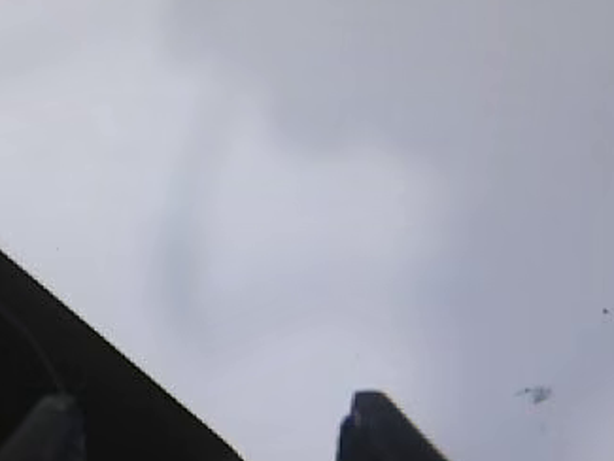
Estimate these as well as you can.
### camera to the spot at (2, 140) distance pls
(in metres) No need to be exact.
0.29 m.

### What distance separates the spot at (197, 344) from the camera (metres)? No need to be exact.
0.29 m.

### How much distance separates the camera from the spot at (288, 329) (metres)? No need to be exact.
0.28 m.

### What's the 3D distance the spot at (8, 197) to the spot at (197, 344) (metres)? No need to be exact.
0.08 m.

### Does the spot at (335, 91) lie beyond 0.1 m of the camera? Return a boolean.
True

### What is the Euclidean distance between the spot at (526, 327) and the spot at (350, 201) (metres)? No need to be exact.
0.06 m.

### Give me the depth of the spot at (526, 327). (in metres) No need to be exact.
0.27 m.

